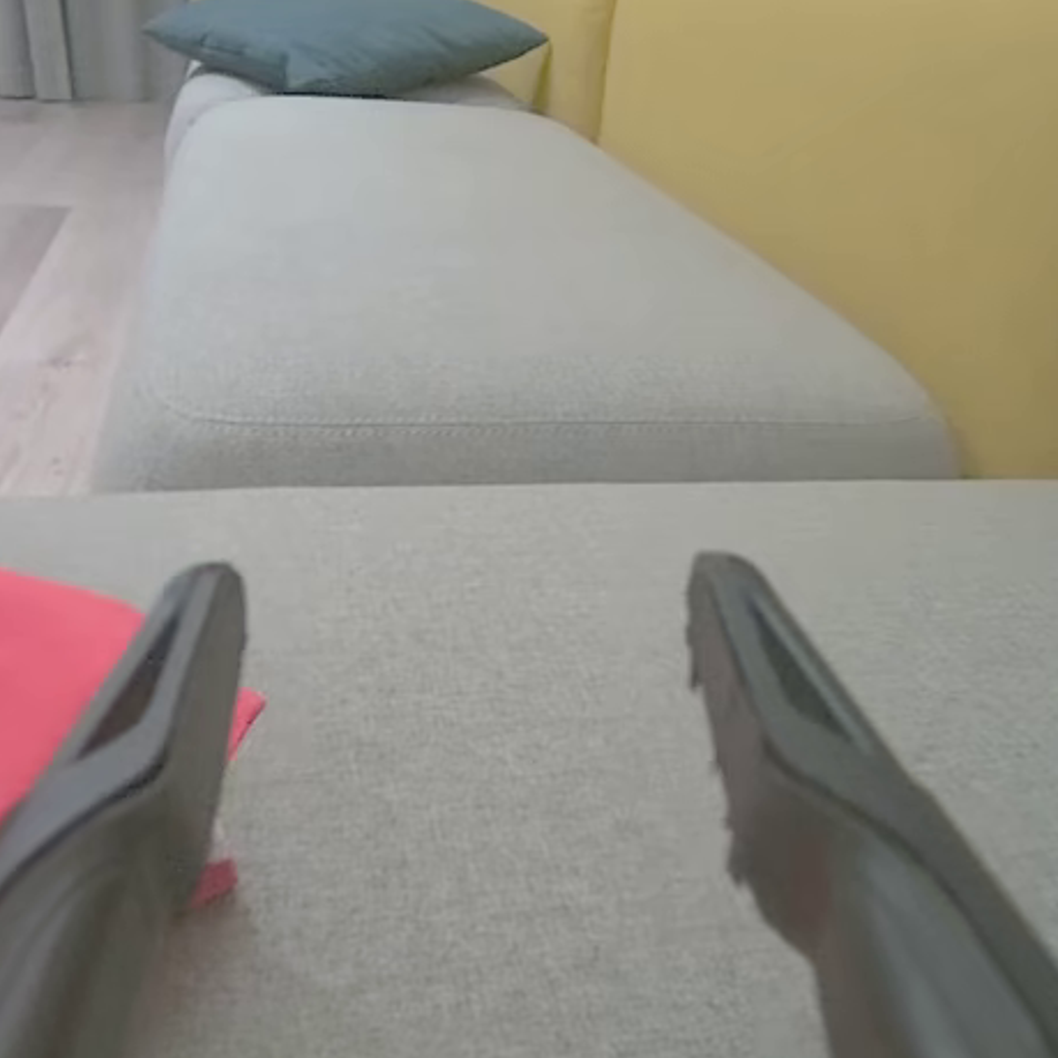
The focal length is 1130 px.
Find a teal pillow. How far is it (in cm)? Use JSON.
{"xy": [360, 35], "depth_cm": 167.0}
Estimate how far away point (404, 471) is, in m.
0.667
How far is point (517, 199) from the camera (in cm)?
106.9
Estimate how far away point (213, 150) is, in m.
1.252
